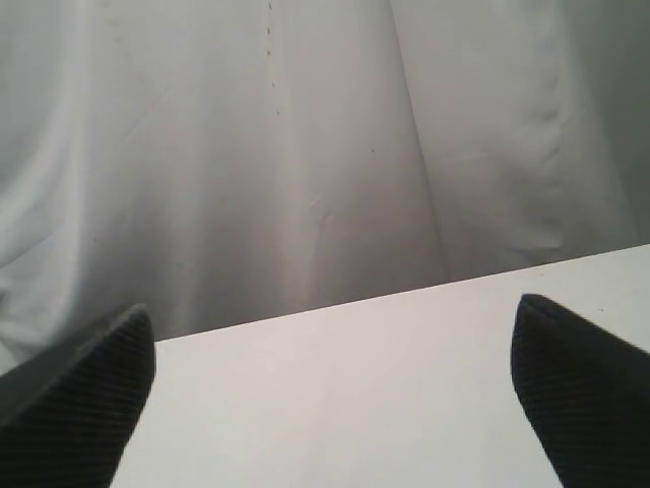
depth to point [518, 277] (centimeters):
39.4
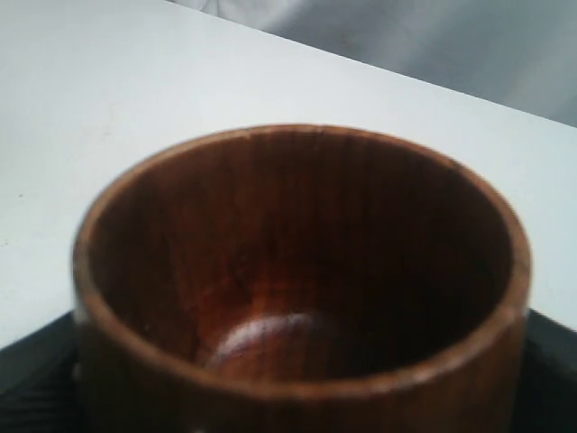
depth to point [422, 47] (centimeters):
57.9
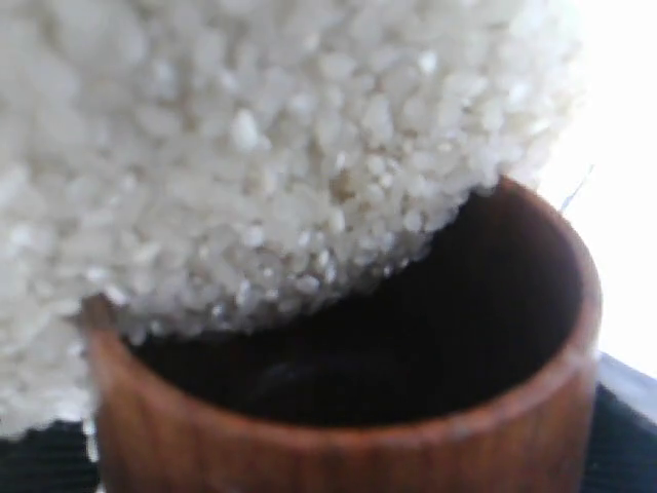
depth to point [564, 426] (centimeters):
6.4
